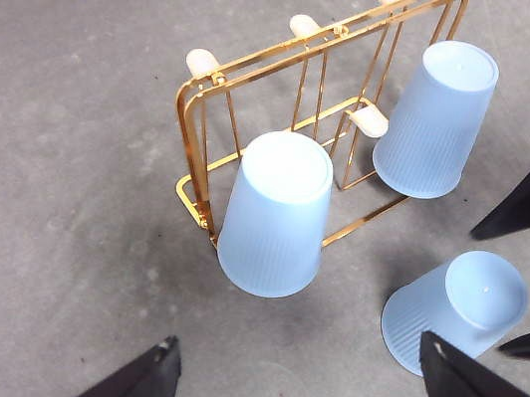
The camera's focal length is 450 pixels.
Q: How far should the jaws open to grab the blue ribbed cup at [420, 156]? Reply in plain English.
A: roughly 6.7cm
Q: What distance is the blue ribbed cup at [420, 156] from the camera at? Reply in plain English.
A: That's 37.2cm.
